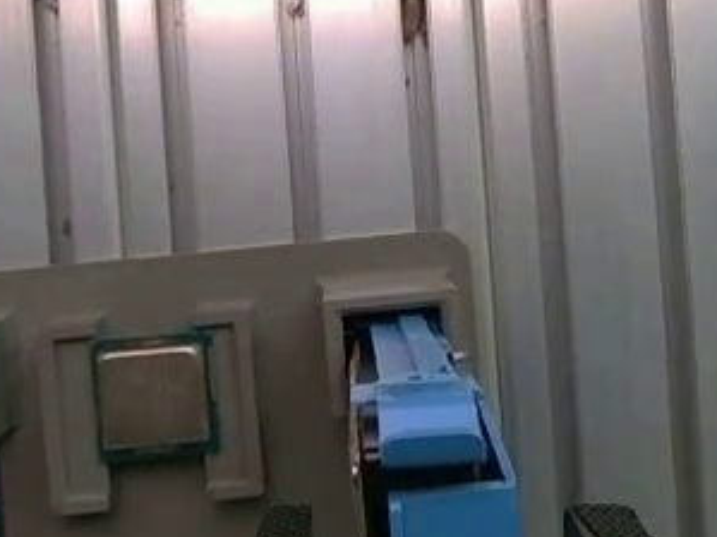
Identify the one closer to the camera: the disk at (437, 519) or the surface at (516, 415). the disk at (437, 519)
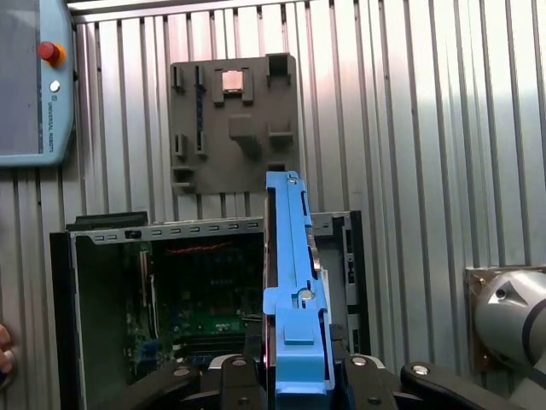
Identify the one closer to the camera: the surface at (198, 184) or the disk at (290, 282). the disk at (290, 282)
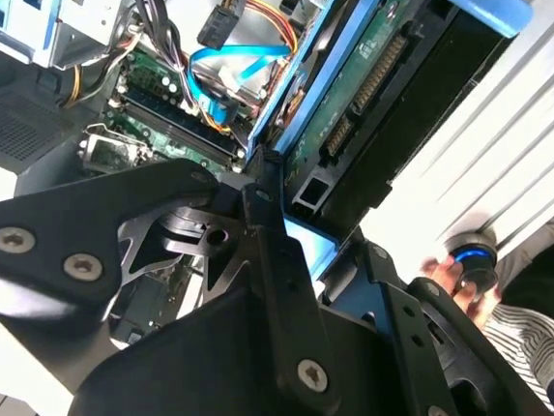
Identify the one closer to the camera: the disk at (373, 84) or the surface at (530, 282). the disk at (373, 84)
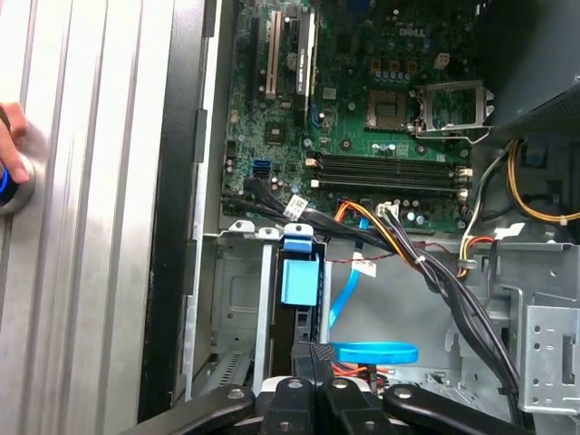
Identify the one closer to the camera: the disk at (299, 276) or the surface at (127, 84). the disk at (299, 276)
